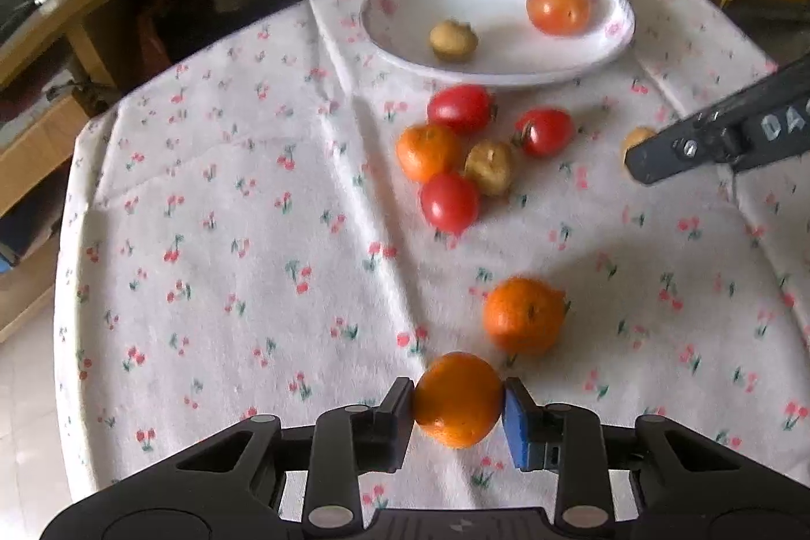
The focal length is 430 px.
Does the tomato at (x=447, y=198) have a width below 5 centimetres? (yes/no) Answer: yes
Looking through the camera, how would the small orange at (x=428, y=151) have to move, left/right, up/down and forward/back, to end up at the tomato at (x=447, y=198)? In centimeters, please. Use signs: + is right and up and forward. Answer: 1.0, -2.5, -1.0
